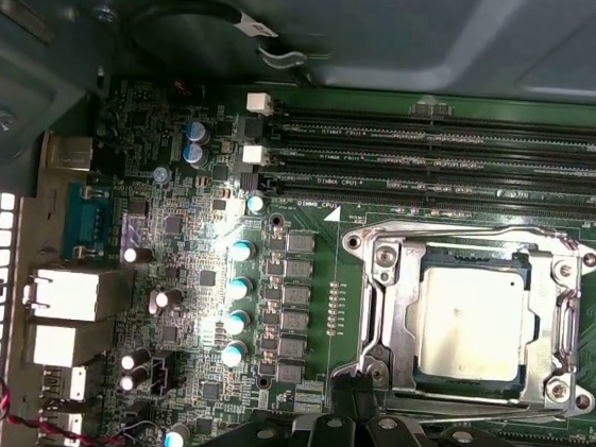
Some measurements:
### From where this photo was taken, how far away is the cpu cover at <463, 247>?
16.4 cm

### distance from camera to the spot at <33, 345>?
15.0 cm

### Estimate, in the real 3D scene, the distance from the spot at <436, 75> to the cpu cover at <463, 247>.
6.8 cm

